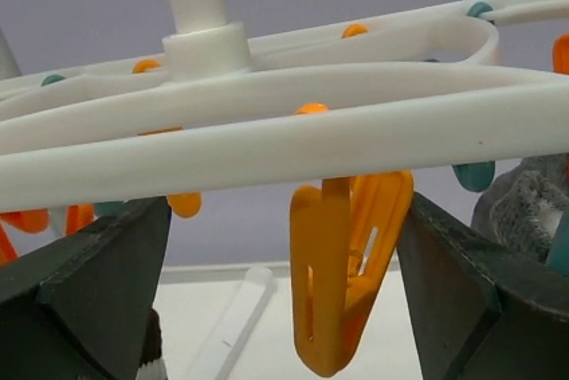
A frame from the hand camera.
From the hand's current position, the orange clip at 348,219 is to the right.
